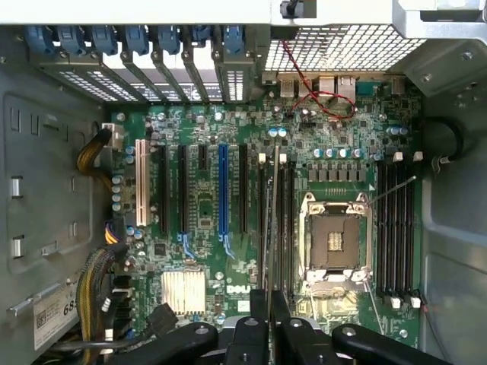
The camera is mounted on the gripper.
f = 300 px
Q: Find the true width of the CPU socket located at column 335, row 239.
a: 144 mm b: 78 mm c: 499 mm d: 268 mm
A: b
Q: Depth to the CPU socket located at column 335, row 239, please.
a: 313 mm b: 129 mm c: 83 mm d: 201 mm
A: a
